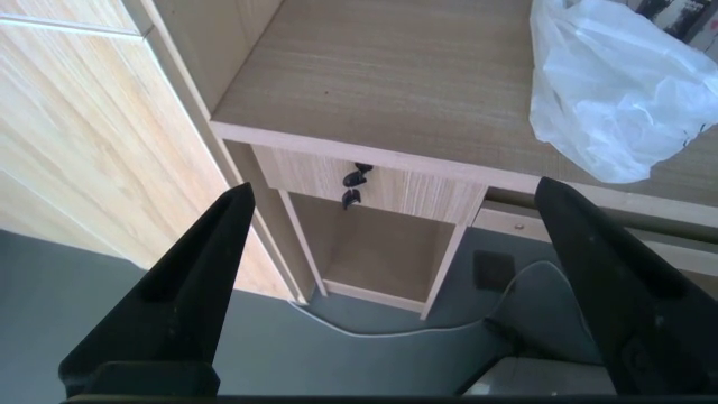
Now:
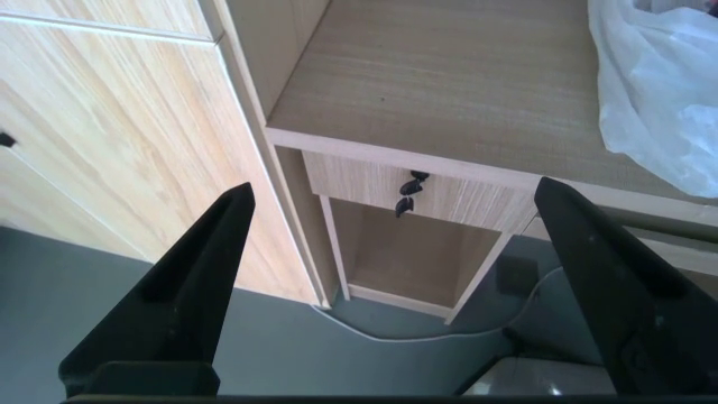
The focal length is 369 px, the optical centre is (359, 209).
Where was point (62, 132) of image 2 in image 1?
[17, 128]
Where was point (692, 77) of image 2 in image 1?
[607, 68]
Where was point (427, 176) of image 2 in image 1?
[371, 168]
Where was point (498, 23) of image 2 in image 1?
[448, 17]
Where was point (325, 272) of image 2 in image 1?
[298, 267]
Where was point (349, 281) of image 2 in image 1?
[323, 276]
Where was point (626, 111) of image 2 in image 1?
[552, 101]
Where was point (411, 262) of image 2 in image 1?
[385, 257]
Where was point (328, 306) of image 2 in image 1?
[304, 302]
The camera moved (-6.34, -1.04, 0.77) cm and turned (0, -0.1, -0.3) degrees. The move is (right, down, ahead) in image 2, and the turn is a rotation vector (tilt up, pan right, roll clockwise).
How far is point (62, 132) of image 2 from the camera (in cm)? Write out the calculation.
Same point in image 1: (17, 128)
Lens distortion: small
Corrected for the turn = (17, 128) rotated by (0, 0.1, 0.3) degrees = (19, 126)
Shift in x = 19 - 62 = -43 px
Pixels from centre = 19 - 359 = -340 px
Depth = (focal length * move right - pixels from centre * move ahead) / shift = (369 * (-6.34) - (-340) * 0.77) / (-43) = (-2339.46 - (-261.8)) / (-43) = -2077.66 / (-43) = 48.3 cm
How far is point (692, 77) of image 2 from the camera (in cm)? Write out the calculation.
Same point in image 1: (607, 68)
Lens distortion: small
Corrected for the turn = (607, 68) rotated by (0, 0.1, 0.3) degrees = (609, 69)
Shift in x = 609 - 692 = -83 px
Pixels from centre = 609 - 359 = 250 px
Depth = (focal length * move right - pixels from centre * move ahead) / shift = (369 * (-6.34) - 250 * 0.77) / (-83) = (-2339.46 - 192.5) / (-83) = -2531.96 / (-83) = 30.5 cm
